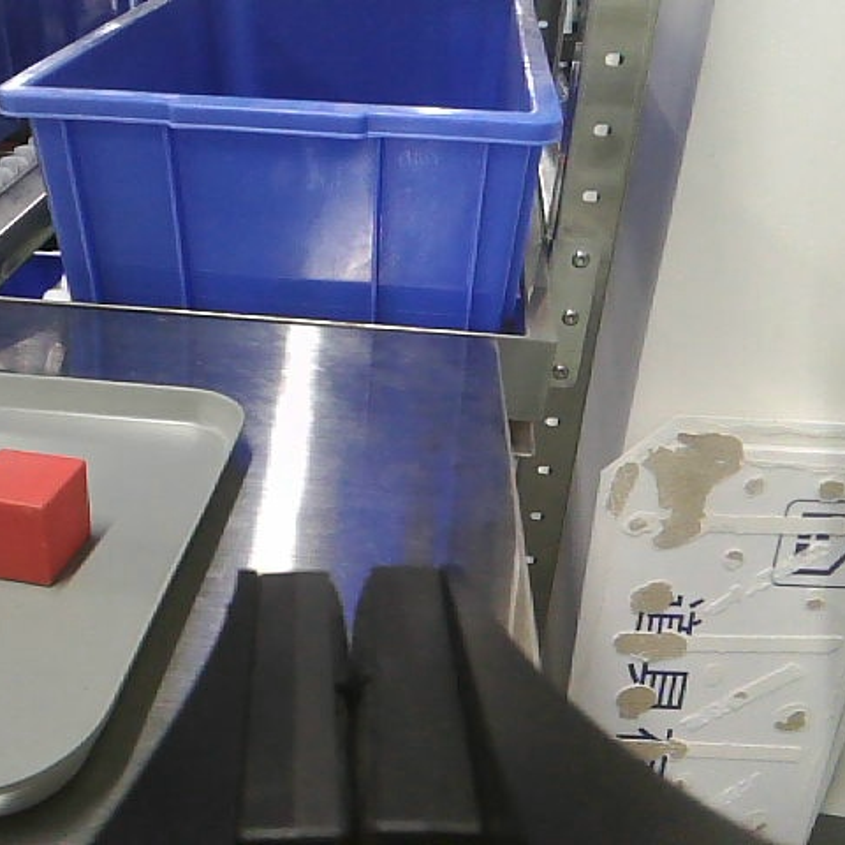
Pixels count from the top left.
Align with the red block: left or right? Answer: Left.
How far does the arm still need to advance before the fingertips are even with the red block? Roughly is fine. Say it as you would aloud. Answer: Eighteen centimetres.
